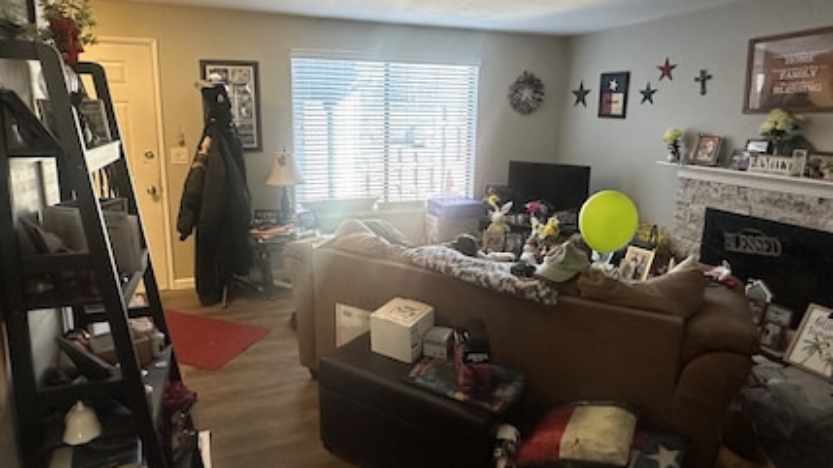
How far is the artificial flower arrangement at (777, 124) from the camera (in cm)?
315.6
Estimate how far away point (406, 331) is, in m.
2.055
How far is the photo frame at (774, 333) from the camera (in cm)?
307.6
